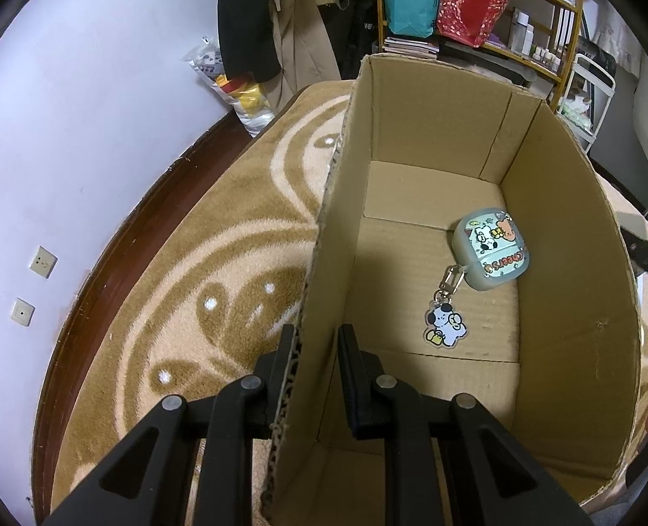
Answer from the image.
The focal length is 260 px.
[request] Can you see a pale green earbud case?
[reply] yes
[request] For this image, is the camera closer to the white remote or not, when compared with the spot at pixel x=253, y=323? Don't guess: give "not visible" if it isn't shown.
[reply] not visible
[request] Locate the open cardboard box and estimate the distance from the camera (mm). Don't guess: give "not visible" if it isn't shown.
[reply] x=423, y=129, 182 millimetres
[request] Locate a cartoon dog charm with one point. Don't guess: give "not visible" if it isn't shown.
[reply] x=444, y=325
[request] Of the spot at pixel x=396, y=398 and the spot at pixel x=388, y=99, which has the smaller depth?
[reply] the spot at pixel x=396, y=398
